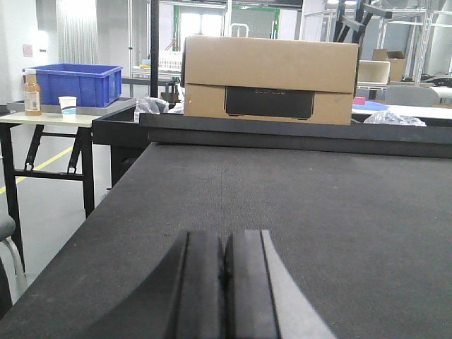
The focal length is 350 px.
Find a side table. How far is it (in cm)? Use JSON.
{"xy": [42, 119], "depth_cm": 138.4}
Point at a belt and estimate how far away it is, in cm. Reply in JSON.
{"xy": [318, 198], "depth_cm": 62.1}
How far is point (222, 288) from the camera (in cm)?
8.5
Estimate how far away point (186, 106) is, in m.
0.965
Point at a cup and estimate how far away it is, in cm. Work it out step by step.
Position in the image: (68, 105)
Edge pixels: (67, 96), (67, 115)
Span in pixels = 115 - 96 = 19 px
Actual span ≈ 7.5 cm
Depth = focal length * actual span / span in pixels = 350 * 7.5 / 19 = 138.2 cm
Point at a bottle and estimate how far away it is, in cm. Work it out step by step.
Position in the image: (32, 92)
Edge pixels: (30, 68), (33, 115)
Span in pixels = sqrt((33 - 30)^2 + (115 - 68)^2) = 47 px
Actual span ≈ 20.3 cm
Depth = focal length * actual span / span in pixels = 350 * 20.3 / 47 = 151.2 cm
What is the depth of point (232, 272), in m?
0.090
